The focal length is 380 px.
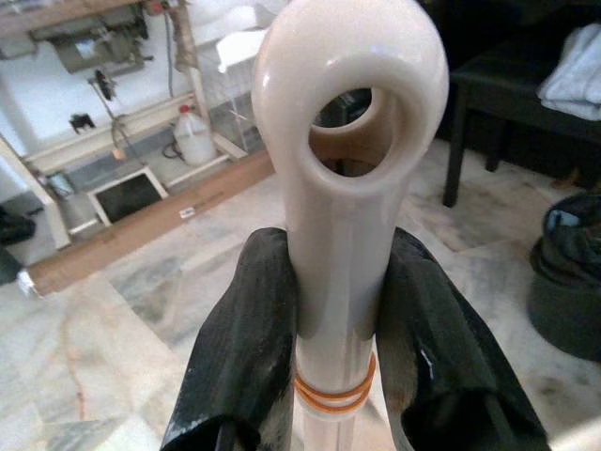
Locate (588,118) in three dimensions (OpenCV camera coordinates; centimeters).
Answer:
(57.0, -21.1, 76.8)

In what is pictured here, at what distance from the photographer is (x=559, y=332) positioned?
2.756 feet

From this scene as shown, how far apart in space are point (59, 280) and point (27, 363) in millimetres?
260

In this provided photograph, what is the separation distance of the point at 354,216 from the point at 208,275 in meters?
1.145

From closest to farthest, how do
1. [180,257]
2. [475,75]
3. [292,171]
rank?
[292,171] → [475,75] → [180,257]

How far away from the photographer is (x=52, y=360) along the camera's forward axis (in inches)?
39.89

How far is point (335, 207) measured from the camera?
64 mm

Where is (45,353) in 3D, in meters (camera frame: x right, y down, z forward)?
(-0.702, 0.352, 1.031)

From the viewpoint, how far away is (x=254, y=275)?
0.235ft

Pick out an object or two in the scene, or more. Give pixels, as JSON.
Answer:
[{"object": "cream broom handle", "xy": [343, 169]}]

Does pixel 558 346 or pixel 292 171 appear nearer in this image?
pixel 292 171

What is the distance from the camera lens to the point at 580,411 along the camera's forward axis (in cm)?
80.1

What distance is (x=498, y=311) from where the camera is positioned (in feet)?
3.101

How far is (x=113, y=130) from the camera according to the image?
1455mm

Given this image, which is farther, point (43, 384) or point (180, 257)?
point (180, 257)

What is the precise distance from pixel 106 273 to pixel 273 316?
1.328m

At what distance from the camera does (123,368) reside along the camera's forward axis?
38.15 inches
